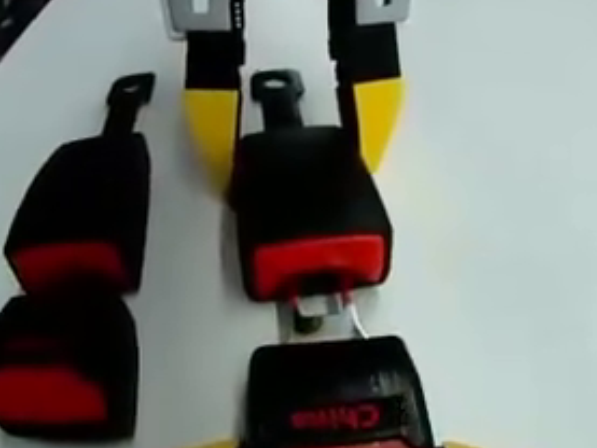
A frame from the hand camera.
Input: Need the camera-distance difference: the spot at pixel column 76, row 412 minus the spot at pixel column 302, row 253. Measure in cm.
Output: About -3.2 centimetres.
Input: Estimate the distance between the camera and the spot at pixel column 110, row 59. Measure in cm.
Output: Somewhere near 28.7 centimetres.
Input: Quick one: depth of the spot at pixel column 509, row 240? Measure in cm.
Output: About 18.1 centimetres.
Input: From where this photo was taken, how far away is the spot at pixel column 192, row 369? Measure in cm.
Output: Its depth is about 14.7 centimetres.
